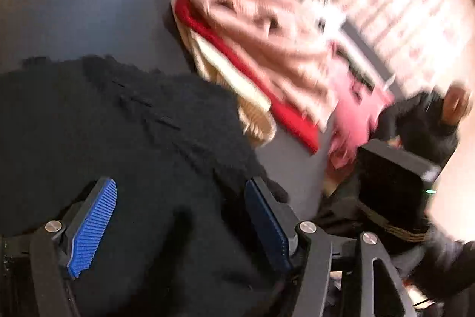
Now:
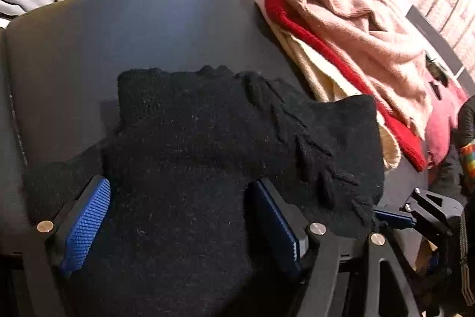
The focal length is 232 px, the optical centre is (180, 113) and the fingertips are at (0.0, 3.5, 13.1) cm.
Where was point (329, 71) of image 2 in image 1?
[217, 62]
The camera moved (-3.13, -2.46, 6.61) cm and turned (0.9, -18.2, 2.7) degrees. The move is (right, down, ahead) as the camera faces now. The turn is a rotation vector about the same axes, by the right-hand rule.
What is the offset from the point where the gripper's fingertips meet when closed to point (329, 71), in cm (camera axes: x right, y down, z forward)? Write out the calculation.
Same point in image 1: (217, 62)
Lens distortion: too large to triangulate
Estimated depth ≈ 26.5 cm
Right of the camera ≈ 20.3 cm
Down from the camera ≈ -5.7 cm
Offset = (right, down, depth) - fingertips = (20.3, -5.7, 26.5) - (0.0, 3.5, 13.1) = (20.3, -9.2, 13.4) cm
Between the fingers? no
